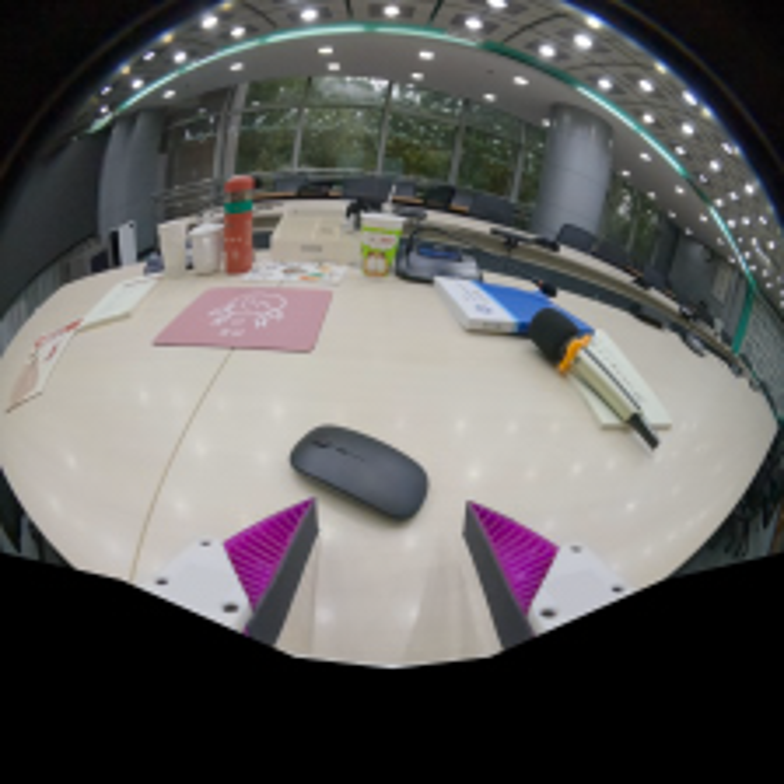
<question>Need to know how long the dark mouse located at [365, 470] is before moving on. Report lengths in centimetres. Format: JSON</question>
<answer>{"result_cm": 10.5}</answer>
